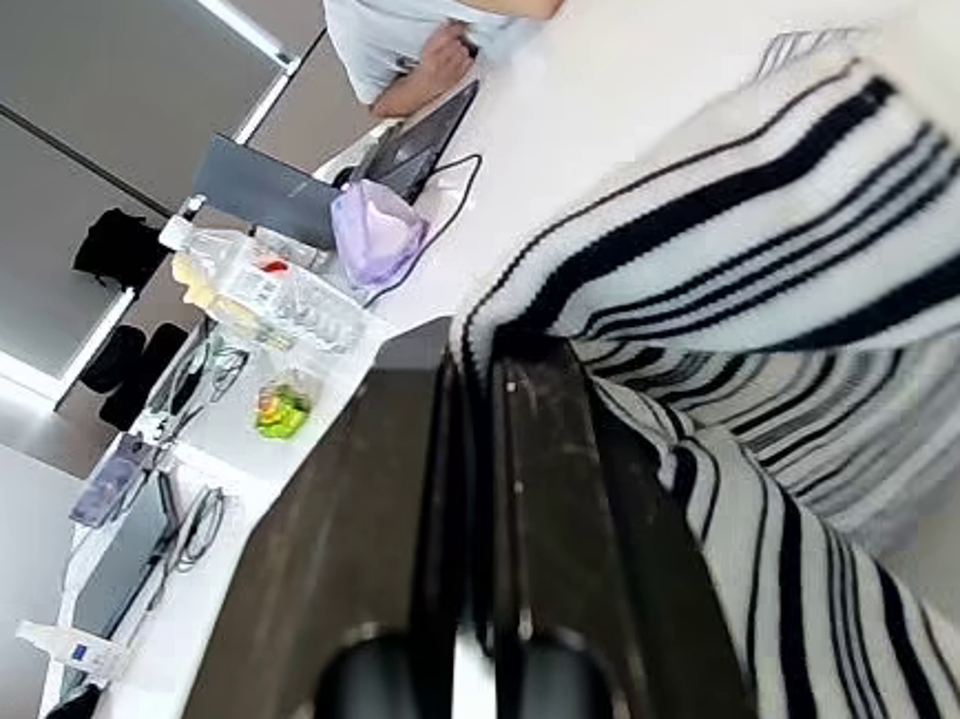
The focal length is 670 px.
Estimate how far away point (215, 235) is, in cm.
69.2
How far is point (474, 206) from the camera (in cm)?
68.5
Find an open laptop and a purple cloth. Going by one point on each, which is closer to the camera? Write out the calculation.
Open laptop: at (277, 191), depth ≈ 89.9 cm
Purple cloth: at (374, 228), depth ≈ 74.3 cm
Compare the depths: 74.3 < 89.9
Closer: purple cloth
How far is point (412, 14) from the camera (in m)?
1.075
